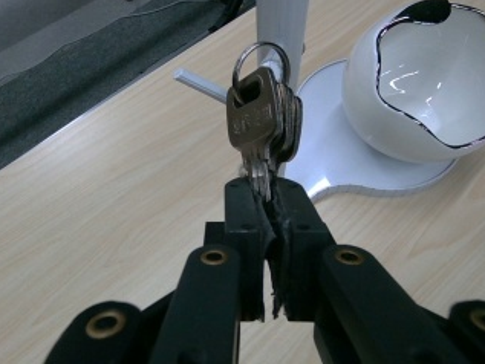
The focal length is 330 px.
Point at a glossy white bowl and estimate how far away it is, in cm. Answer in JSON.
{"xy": [433, 81], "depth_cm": 31.3}
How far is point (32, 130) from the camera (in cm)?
125.1
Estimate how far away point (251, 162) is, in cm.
12.1
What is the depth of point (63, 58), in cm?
142.0
